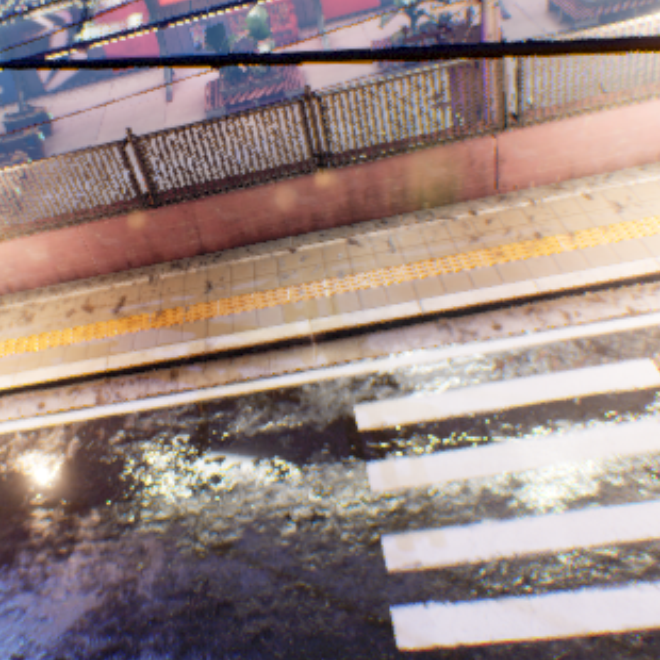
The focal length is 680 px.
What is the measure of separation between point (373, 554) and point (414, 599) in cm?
52

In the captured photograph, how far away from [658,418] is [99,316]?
689 centimetres

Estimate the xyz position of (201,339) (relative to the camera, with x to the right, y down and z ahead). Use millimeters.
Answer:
(-1748, 97, 9064)

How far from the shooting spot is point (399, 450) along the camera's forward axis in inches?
309

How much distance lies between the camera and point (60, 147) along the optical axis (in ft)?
87.0

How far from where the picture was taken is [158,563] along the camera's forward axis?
728 centimetres

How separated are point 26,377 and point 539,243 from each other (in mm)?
7051

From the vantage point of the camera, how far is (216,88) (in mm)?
26506

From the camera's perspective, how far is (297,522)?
7.42 meters

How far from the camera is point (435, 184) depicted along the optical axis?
989cm

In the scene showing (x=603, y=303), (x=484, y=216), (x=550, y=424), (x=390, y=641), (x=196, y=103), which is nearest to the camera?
(x=390, y=641)

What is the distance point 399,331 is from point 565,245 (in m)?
2.40

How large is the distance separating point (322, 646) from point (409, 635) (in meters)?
0.76

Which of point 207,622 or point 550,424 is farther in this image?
point 550,424

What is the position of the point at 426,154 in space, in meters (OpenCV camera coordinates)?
(1.28, -2.46, 9.51)

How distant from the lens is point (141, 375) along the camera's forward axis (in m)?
9.03

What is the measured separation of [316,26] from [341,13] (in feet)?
4.19

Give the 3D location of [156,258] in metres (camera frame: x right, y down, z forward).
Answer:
(-2.69, -1.11, 10.17)

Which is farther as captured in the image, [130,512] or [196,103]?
[196,103]

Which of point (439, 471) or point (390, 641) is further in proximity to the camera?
point (439, 471)

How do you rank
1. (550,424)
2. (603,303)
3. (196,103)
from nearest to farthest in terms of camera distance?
(550,424)
(603,303)
(196,103)

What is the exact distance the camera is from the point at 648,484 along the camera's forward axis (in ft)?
24.0

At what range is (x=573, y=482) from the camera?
7.41 metres
